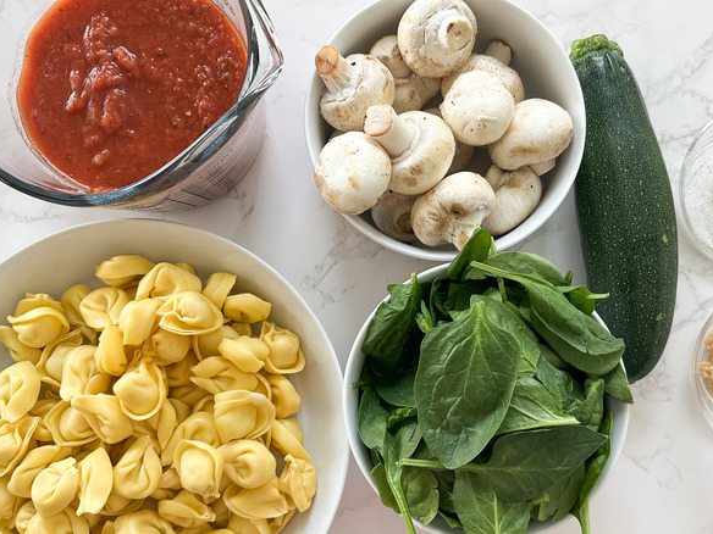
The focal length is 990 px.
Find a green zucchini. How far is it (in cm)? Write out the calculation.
Pixel: (625, 206)
Endpoints: (601, 35), (647, 372)
Size in the image = √((647 − 601)² + (372 − 35)²) = 340 px
True size ≈ 18.8 cm
Distance from the camera = focal length × true size / size in the image = 990 × 18.8 / 340 = 54.7 cm
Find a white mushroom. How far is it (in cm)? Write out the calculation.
Pixel: (412, 146)
Endpoints: (377, 105), (438, 181)
Size in the image = √((438 − 377)² + (181 − 105)²) = 97 px
True size ≈ 4.9 cm
Distance from the camera = focal length × true size / size in the image = 990 × 4.9 / 97 = 50.0 cm
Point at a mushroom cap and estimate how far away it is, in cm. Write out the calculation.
Pixel: (532, 135)
Endpoints: (493, 162), (567, 111)
Size in the image = √((567 − 493)² + (162 − 111)²) = 90 px
True size ≈ 4.6 cm
Distance from the camera = focal length × true size / size in the image = 990 × 4.6 / 90 = 50.6 cm
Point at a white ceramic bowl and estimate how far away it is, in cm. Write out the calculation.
Pixel: (365, 454)
Endpoints: (346, 390), (617, 461)
Size in the image = √((617 − 346)² + (461 − 390)²) = 280 px
True size ≈ 14.0 cm
Distance from the camera = focal length × true size / size in the image = 990 × 14.0 / 280 = 49.5 cm
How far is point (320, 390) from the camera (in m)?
0.537
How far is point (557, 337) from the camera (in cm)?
47.3
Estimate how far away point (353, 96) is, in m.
0.502
